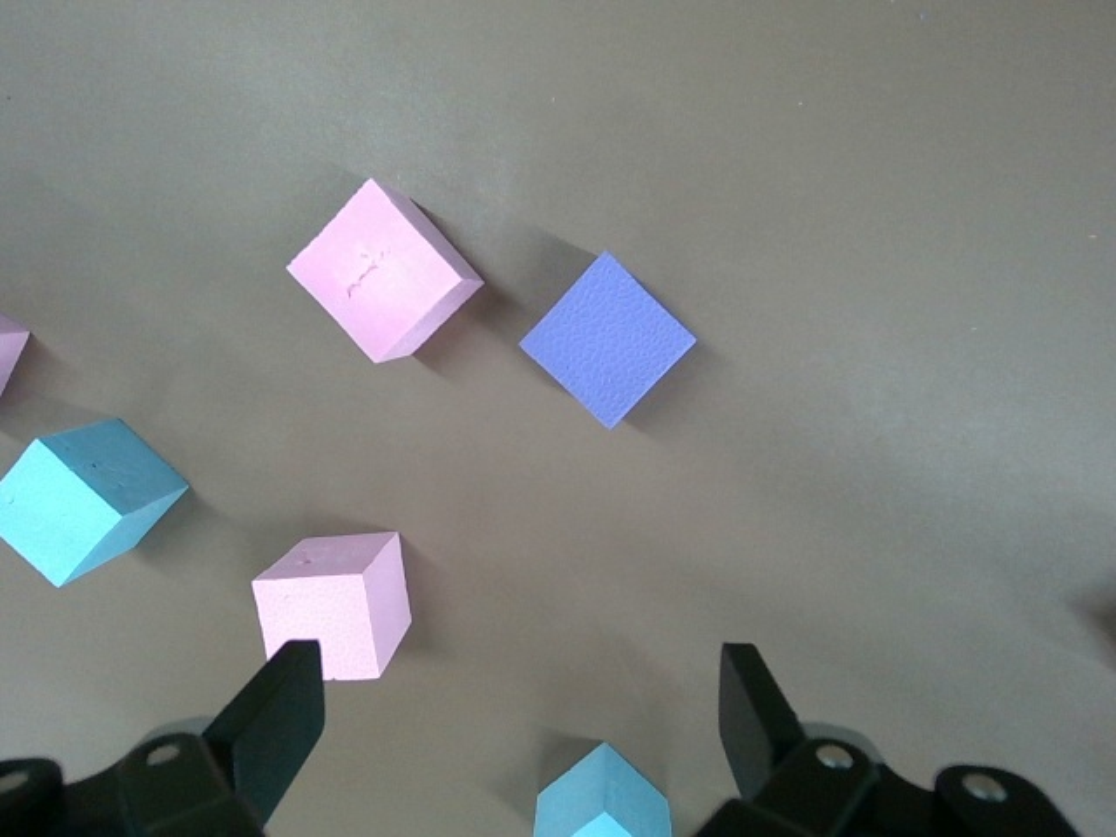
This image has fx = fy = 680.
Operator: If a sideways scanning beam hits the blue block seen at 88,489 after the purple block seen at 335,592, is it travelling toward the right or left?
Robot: Left.
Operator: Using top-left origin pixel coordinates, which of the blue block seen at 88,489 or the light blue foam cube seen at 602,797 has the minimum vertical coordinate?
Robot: The blue block.
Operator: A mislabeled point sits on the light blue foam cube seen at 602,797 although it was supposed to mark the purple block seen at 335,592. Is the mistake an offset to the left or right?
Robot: Right.
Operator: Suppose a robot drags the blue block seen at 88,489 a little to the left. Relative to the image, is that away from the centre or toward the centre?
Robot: Away from the centre.
